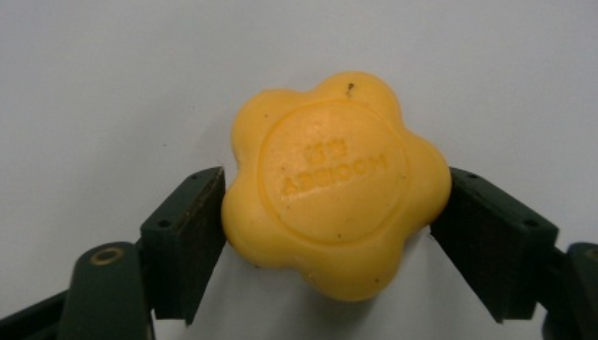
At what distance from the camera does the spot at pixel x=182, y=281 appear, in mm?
Somewhere near 65 millimetres.
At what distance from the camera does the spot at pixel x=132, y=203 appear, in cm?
It's about 12 centimetres away.
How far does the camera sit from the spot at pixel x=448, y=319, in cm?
About 10 centimetres from the camera.
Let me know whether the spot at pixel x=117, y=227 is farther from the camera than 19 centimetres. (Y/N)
N
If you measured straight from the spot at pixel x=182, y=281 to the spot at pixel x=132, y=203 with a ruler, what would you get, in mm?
Roughly 64 millimetres in a straight line.
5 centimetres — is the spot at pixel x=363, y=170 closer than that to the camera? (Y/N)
N
